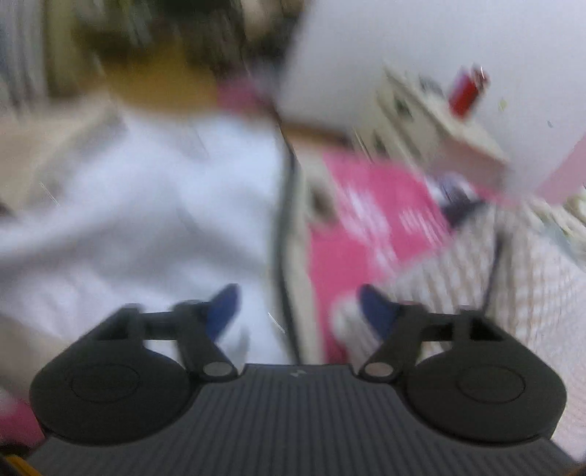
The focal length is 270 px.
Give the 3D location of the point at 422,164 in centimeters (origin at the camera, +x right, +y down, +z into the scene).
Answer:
(37.5, -21.3, 74.2)

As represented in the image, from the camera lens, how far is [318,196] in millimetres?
387

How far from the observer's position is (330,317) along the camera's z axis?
11.15 inches

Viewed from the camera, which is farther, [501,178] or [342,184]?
[501,178]

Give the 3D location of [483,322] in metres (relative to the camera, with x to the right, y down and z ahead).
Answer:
(0.064, 0.030, 0.075)

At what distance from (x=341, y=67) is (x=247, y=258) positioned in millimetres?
1179

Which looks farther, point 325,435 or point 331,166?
point 331,166

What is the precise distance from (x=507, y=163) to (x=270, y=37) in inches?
54.48

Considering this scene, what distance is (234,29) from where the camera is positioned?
1.32m

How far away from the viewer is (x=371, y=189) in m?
0.43

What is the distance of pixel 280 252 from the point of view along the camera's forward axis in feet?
1.02

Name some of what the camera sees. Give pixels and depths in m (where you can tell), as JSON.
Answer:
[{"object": "patterned white-and-tan garment", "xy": [499, 275]}, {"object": "red bottle", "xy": [469, 92], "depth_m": 0.644}]

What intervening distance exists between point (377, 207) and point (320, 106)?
1059 millimetres

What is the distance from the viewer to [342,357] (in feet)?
0.82

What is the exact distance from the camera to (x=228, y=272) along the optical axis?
0.910 feet

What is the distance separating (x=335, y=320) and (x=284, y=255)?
0.10m

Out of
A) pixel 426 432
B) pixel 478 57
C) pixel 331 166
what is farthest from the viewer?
pixel 478 57

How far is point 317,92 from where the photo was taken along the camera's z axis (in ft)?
3.98
